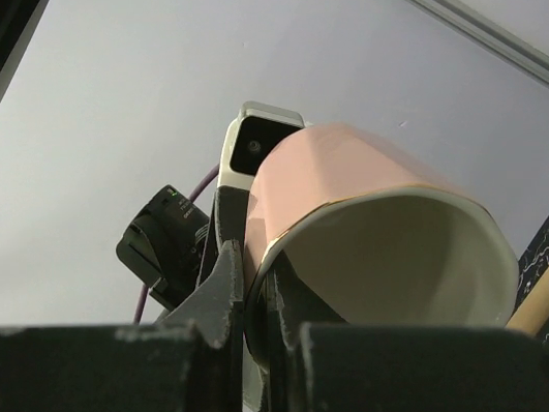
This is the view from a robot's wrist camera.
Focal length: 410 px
Depth to the pink mug @ x=383, y=227, please. Answer: 17.0 cm.
Depth to the surface at x=467, y=183, please. Answer: 71.0 cm.
Depth to the surface at x=505, y=87, please. Answer: 69.4 cm.
